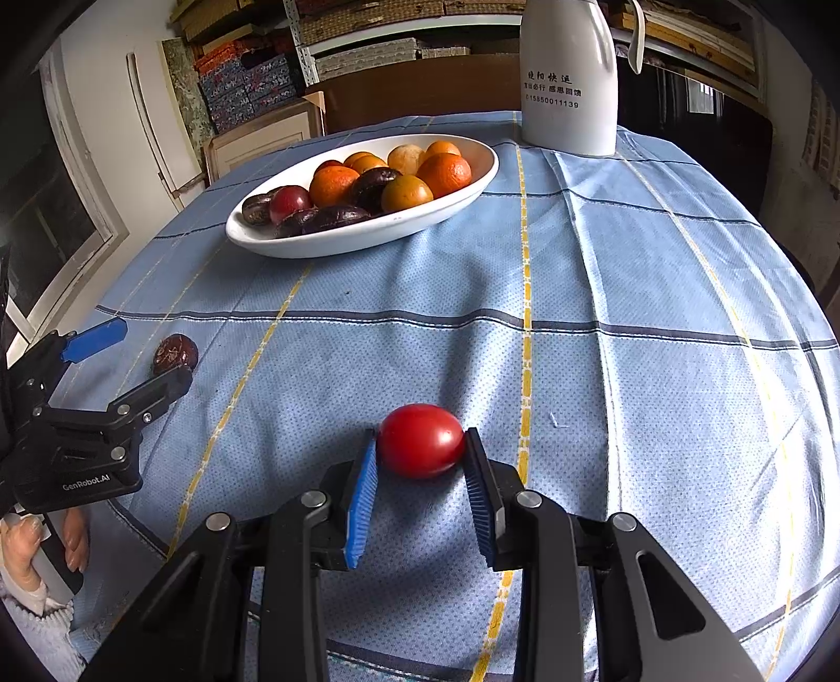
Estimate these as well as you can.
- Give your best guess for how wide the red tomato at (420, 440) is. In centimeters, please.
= 3.2
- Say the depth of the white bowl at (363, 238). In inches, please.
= 7.6
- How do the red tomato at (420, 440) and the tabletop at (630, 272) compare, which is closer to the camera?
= red tomato
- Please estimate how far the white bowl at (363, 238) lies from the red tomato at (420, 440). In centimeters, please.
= 13.8
